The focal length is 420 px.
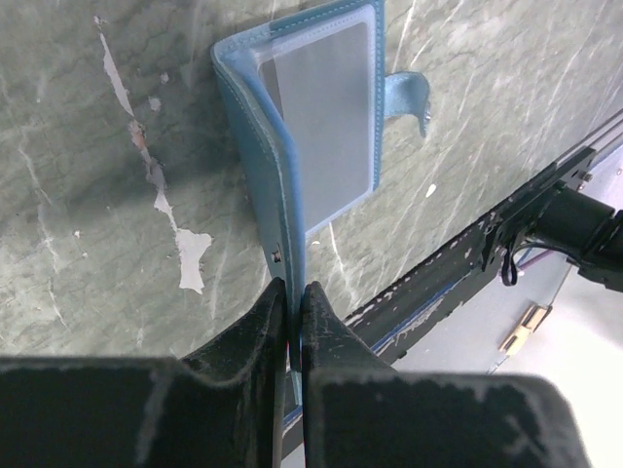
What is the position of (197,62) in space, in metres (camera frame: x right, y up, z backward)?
(-0.039, 0.058, -0.142)

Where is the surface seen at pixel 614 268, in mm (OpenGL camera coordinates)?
(276, -31, -375)

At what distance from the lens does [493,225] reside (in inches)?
15.56

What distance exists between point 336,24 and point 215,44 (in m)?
0.053

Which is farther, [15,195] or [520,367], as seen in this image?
[520,367]

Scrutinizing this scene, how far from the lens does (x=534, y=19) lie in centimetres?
26.7

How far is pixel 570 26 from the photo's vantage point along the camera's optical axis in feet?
0.992

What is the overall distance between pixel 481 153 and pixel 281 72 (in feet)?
0.674

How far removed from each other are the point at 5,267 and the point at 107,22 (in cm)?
8.3

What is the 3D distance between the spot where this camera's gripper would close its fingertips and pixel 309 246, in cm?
8.6

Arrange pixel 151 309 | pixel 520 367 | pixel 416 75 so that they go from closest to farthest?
pixel 151 309, pixel 416 75, pixel 520 367

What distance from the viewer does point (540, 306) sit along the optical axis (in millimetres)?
765

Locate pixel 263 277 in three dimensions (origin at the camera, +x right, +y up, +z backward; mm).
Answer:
(-25, -23, -223)

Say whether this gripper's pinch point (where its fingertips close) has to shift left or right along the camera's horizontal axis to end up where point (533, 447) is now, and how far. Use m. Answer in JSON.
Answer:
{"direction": "right", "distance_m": 0.021}

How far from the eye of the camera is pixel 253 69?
15.0 centimetres

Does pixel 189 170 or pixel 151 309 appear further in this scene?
pixel 151 309

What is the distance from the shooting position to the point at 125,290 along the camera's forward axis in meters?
0.170

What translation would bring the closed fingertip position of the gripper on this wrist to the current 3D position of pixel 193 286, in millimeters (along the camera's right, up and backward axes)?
(-50, -6, -44)

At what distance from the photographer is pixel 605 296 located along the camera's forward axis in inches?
36.73

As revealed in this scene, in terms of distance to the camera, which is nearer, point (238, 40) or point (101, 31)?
point (101, 31)

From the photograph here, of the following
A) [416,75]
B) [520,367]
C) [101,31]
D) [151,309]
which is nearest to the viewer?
[101,31]

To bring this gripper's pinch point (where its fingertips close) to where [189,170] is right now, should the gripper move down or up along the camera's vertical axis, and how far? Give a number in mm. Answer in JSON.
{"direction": "up", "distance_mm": 43}

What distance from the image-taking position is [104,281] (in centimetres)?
16.2

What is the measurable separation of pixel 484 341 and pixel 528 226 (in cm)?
28.8

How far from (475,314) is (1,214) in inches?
20.63

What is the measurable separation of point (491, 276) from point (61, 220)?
448mm

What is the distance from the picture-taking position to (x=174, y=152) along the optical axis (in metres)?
0.154
